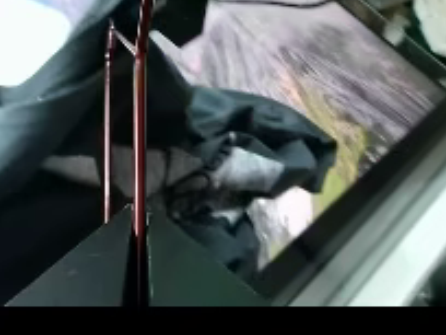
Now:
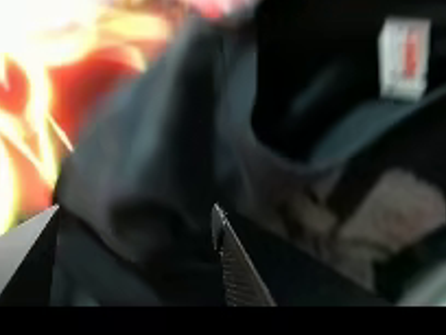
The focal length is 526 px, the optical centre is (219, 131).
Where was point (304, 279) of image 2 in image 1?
on the gripper
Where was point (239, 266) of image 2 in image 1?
on the gripper
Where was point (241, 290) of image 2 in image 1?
on the gripper
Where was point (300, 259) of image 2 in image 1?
on the gripper
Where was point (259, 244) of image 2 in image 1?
on the gripper
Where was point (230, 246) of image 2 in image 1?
on the gripper
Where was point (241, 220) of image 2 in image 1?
on the gripper
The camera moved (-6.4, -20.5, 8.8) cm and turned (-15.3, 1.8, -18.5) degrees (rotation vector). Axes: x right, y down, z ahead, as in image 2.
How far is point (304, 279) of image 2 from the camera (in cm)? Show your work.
Match in image 1: it moves with the camera, so can't triangulate
Estimated depth: about 11.0 cm
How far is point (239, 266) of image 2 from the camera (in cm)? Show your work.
Match in image 1: it moves with the camera, so can't triangulate
Estimated depth: about 13.5 cm
